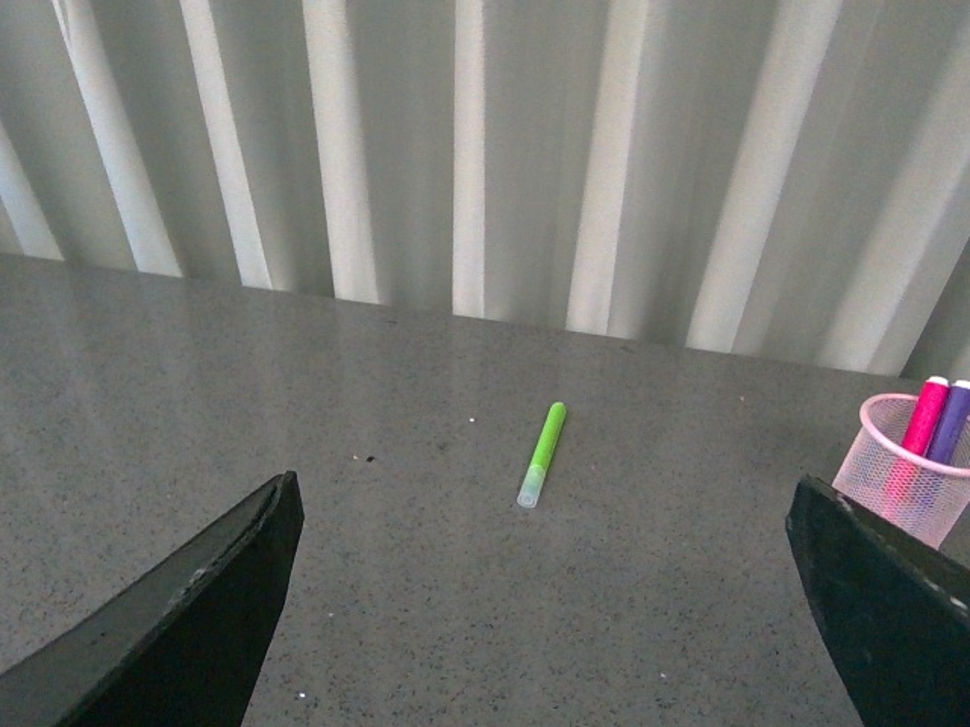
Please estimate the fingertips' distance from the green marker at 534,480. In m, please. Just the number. 0.399
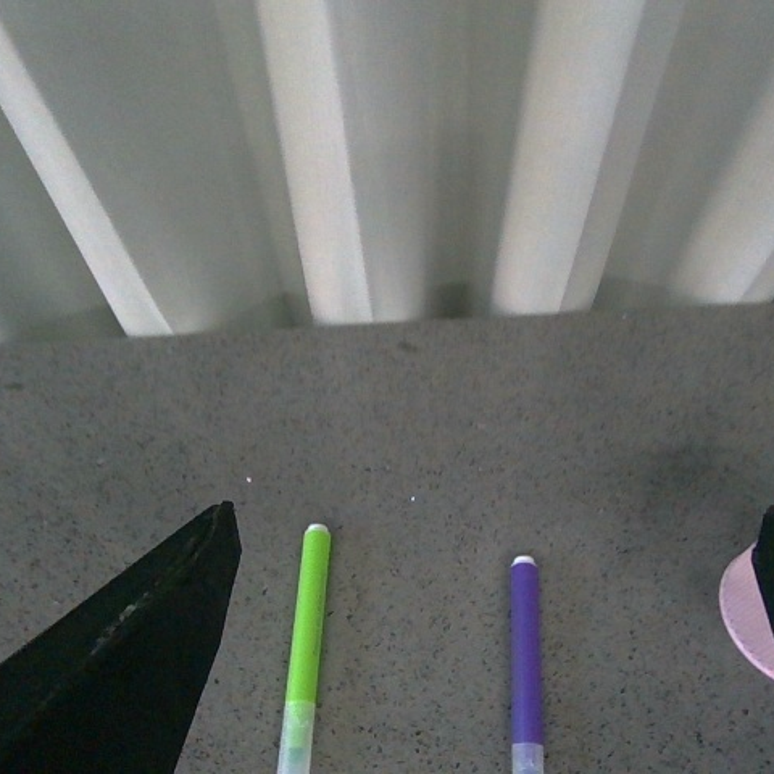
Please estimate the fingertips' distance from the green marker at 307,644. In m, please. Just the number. 0.272
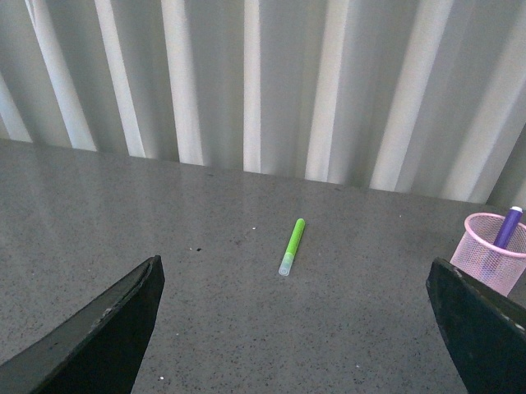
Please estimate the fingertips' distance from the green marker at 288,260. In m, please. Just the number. 0.396
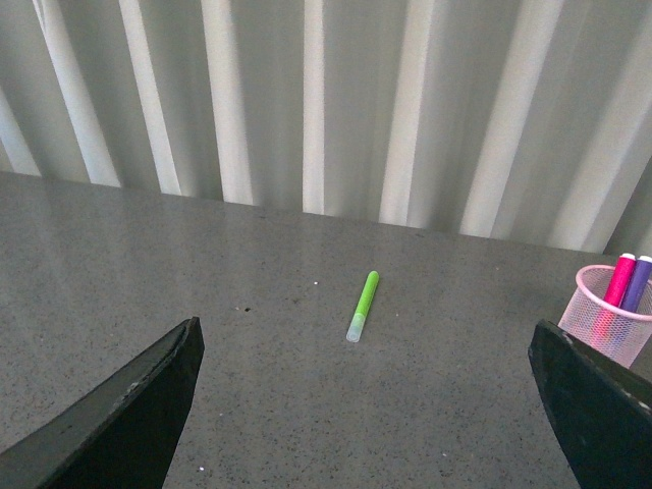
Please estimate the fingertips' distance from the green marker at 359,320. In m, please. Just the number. 0.403
